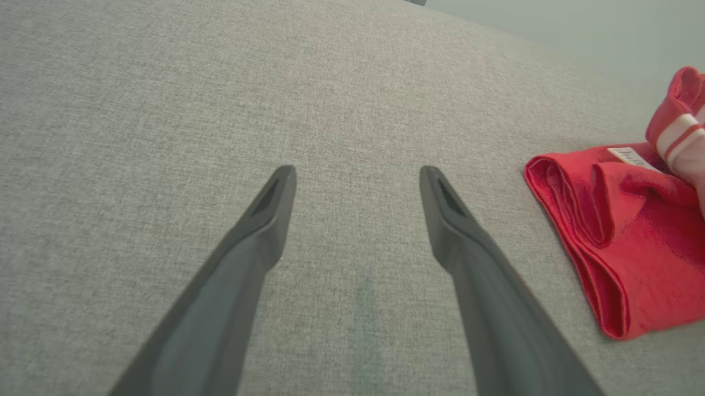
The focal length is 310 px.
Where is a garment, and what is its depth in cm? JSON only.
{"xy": [696, 148], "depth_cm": 17.1}
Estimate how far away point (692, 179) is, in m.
0.177
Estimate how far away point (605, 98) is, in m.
0.341
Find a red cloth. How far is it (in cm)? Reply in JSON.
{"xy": [662, 278], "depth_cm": 17.2}
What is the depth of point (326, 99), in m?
0.203
